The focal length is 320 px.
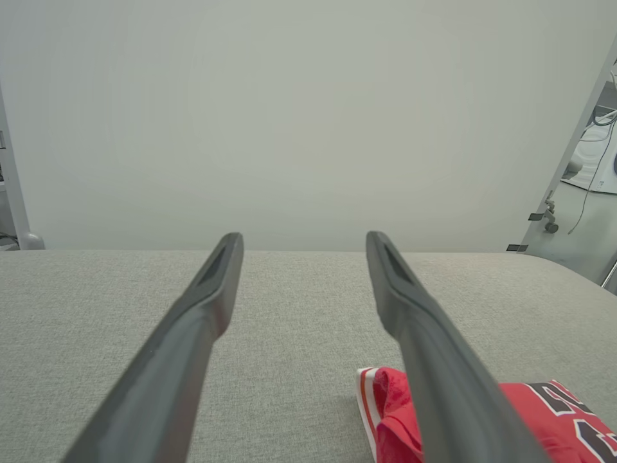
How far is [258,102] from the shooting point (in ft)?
1.92

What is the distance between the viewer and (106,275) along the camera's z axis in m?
0.37

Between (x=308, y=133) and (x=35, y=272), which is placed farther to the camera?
(x=308, y=133)

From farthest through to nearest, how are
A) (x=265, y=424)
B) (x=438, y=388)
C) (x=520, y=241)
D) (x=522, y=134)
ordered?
(x=520, y=241), (x=522, y=134), (x=265, y=424), (x=438, y=388)

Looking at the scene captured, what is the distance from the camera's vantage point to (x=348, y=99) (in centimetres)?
61.2

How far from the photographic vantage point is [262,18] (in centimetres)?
52.1

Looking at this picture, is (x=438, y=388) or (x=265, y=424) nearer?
(x=438, y=388)

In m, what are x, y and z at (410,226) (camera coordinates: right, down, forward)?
(0.247, -0.015, 0.778)

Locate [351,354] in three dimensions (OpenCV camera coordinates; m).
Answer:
(0.041, 0.119, 0.311)

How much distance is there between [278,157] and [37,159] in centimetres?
47.0

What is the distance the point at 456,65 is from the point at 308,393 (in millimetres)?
649

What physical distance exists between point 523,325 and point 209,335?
1.476 ft

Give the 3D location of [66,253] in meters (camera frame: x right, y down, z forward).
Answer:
(-0.332, 0.031, 0.409)

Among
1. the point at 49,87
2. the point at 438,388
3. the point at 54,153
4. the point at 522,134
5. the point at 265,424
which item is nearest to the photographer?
the point at 438,388

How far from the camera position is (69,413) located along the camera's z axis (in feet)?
0.71

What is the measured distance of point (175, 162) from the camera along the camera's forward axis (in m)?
0.61

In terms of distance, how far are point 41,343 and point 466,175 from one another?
0.80 m

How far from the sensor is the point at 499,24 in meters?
0.59

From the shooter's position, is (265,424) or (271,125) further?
(271,125)

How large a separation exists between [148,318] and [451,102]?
2.196ft

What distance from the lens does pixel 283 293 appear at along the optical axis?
381 millimetres

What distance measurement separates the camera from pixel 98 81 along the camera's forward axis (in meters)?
0.52

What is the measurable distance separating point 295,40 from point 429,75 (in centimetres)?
27.1
